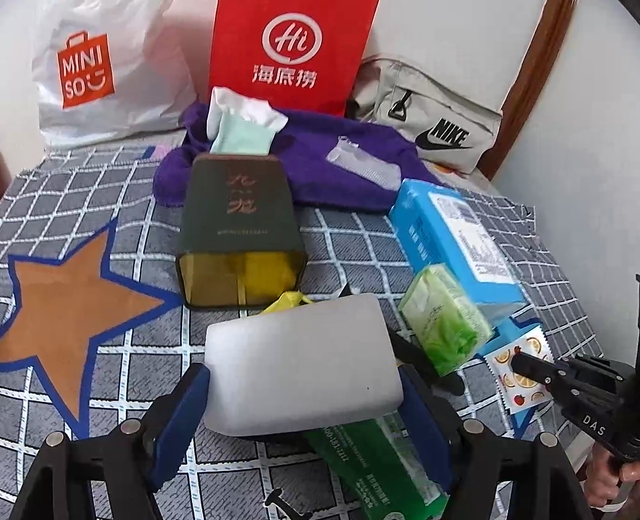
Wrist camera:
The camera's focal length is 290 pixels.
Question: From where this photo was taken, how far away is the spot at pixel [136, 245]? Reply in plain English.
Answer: The spot at pixel [136, 245] sits about 20.7 cm away.

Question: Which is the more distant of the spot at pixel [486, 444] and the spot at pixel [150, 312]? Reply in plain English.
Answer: The spot at pixel [150, 312] is further.

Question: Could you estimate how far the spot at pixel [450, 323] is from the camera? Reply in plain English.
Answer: I'd estimate 19.3 cm.

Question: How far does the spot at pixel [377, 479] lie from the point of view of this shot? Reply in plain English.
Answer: Close to 13.1 cm.

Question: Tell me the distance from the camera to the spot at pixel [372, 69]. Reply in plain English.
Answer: Maybe 43.0 cm.

